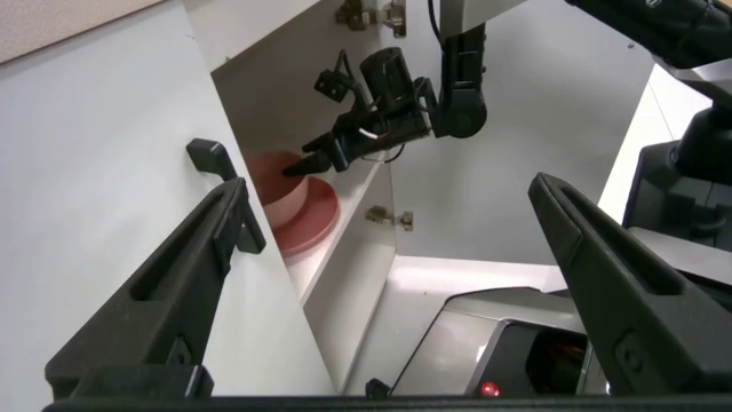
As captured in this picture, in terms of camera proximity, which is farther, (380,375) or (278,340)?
(380,375)

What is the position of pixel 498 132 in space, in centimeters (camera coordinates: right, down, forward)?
(23.1, -13.9, 64.1)

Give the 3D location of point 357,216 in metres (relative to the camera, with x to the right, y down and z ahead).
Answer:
(-0.016, 0.010, 0.829)

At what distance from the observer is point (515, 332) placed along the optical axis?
0.585 m

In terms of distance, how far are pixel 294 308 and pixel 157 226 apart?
214 mm

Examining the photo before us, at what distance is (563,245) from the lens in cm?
11.1

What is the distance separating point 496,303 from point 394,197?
286 mm

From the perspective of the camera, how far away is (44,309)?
162 mm

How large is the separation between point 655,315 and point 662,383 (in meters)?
0.013

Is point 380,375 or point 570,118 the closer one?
point 570,118

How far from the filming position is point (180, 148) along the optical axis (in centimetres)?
22.8

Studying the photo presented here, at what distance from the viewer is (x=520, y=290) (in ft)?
2.105

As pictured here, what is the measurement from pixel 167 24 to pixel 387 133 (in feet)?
1.064

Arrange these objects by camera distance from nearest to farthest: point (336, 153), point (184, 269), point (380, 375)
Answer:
point (184, 269)
point (336, 153)
point (380, 375)

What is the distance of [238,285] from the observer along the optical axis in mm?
299

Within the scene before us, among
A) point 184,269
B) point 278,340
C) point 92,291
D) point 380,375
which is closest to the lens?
point 184,269

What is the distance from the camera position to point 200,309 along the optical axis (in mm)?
93

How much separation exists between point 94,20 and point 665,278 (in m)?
0.221

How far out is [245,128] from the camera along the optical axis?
772 mm

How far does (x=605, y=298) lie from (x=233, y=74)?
0.730m

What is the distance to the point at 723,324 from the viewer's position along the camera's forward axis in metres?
0.073

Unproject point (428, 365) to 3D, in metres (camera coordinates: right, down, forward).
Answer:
(0.097, 0.234, 0.567)

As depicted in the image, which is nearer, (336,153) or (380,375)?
(336,153)
